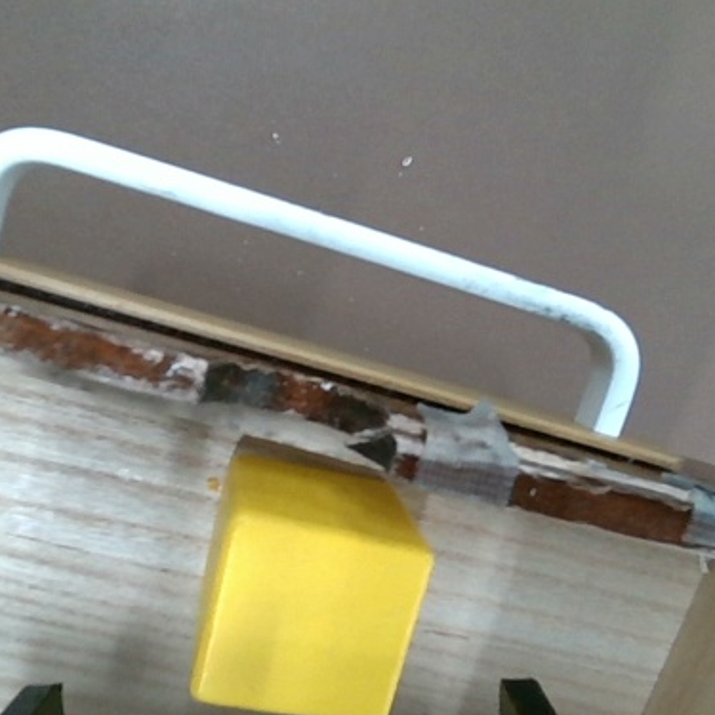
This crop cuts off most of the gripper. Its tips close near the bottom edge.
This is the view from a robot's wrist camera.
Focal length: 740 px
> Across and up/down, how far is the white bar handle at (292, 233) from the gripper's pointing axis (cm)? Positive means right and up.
(0.2, 10.2)
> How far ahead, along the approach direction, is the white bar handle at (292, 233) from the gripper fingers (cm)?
1.3
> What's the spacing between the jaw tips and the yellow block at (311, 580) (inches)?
1.1
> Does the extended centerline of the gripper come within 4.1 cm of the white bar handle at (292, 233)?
no
